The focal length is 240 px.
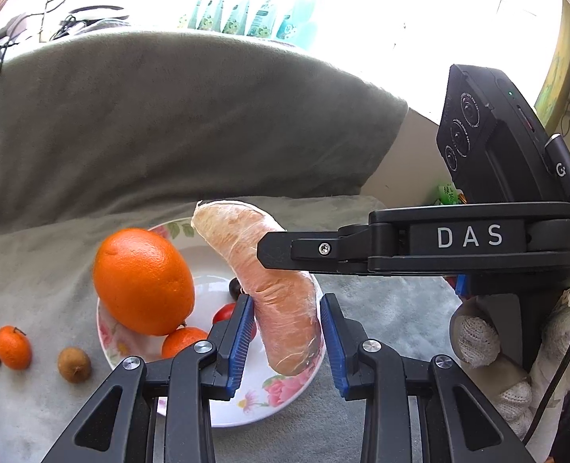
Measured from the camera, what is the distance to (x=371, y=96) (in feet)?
0.966

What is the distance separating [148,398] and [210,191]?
267 millimetres

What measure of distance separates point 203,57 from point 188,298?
0.217 m

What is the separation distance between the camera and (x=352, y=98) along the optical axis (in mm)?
288

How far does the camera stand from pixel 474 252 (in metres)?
0.051

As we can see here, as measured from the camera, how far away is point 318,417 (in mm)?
146

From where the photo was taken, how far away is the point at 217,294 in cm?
20.2

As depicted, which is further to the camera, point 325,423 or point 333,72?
point 333,72

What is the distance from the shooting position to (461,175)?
4.73 inches

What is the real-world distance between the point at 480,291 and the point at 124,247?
17.6cm

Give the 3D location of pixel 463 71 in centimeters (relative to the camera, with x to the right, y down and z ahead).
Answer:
(8.5, -7.8, 7.3)

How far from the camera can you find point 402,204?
583 mm

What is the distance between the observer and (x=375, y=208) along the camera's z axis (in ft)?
1.297

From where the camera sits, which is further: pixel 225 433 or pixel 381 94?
pixel 381 94

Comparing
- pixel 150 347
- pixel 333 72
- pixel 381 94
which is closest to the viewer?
pixel 150 347

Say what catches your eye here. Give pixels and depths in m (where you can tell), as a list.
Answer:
- grey blanket [34, 410]
- small mandarin [12, 347]
- flowered plate [252, 414]: 0.118 m
- large orange [143, 281]: 0.119 m
- peeled pomelo segment [268, 287]: 0.116 m
- small red fruit [225, 313]

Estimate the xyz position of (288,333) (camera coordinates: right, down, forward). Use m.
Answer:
(0.001, 0.047, 0.106)

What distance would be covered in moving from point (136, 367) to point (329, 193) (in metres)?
0.387
